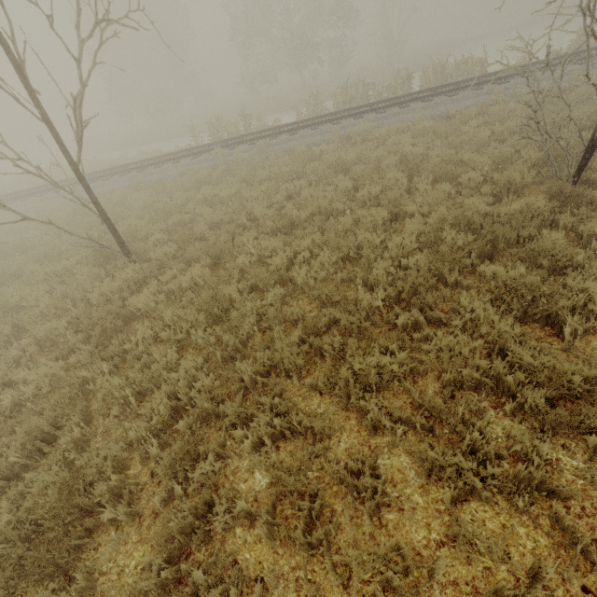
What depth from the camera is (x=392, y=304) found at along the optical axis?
4812mm

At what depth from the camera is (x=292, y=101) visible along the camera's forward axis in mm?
26156

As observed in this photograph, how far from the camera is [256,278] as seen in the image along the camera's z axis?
5.67 metres

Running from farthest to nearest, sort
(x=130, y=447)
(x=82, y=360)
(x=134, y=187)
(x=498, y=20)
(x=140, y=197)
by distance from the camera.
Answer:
(x=498, y=20), (x=134, y=187), (x=140, y=197), (x=82, y=360), (x=130, y=447)

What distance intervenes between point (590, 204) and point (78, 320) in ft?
32.9

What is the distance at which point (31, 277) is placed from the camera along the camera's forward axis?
26.0ft

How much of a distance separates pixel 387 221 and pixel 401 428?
14.2ft

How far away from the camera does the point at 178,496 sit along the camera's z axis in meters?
3.12

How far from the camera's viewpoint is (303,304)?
5344mm

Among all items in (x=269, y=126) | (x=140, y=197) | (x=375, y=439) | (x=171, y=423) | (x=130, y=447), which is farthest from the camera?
(x=269, y=126)

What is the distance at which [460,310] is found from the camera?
13.3ft

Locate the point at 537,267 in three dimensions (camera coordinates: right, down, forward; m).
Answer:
(3.66, -0.48, 4.57)

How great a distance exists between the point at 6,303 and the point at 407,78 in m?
21.7

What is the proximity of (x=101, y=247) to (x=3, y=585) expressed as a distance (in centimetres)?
628

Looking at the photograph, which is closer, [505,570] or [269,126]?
[505,570]

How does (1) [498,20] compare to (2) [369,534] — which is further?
(1) [498,20]

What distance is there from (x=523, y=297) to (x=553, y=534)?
8.91 ft

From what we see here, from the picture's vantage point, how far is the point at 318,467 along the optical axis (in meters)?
3.20

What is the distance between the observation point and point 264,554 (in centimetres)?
273

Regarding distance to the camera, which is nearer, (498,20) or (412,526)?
(412,526)

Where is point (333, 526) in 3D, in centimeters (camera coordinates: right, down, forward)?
(31, 203, 266)

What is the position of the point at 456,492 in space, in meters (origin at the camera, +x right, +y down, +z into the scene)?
(1.39, 1.70, 2.62)
